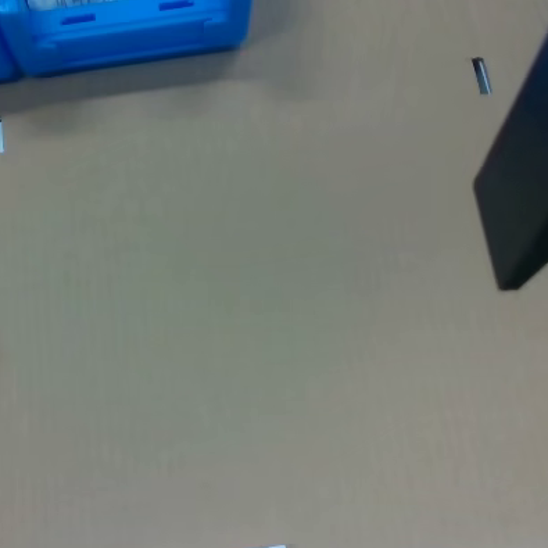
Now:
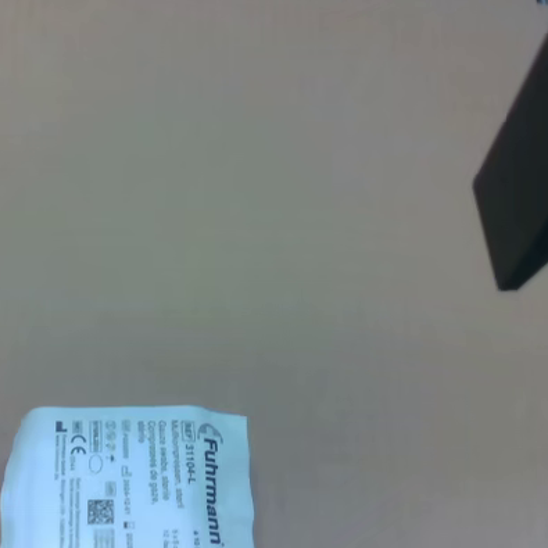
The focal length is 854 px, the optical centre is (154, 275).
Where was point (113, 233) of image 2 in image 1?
[165, 400]
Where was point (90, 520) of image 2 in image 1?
out of view
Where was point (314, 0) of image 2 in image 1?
[288, 141]
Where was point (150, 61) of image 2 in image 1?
[166, 236]
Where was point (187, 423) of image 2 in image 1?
out of view
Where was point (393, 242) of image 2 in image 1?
[379, 358]
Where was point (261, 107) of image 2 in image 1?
[260, 258]
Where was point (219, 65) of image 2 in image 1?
[221, 226]
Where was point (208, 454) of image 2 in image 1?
out of view
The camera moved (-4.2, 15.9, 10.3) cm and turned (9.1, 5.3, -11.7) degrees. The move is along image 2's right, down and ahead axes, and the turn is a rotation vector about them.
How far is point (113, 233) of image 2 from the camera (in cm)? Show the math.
Match in image 1: (165, 400)
Lens distortion: small
With the camera's turn undone = (165, 400) rotated by (-9.1, -5.3, 11.7) degrees = (44, 534)
Disparity in y = 534 - 233 = 301 px
Pixels from centre = 534 - 275 = 259 px
Depth = (focal length · move down - pixels from centre · move ahead) / disparity = (854 · 15.9 - 259 · 10.3) / 301 = (13578.6 - 2667.7) / 301 = 10910.9 / 301 = 36.2 cm
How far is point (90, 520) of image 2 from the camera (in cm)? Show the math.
Match in image 1: out of view, so can't triangulate
Depth ≈ 27.1 cm
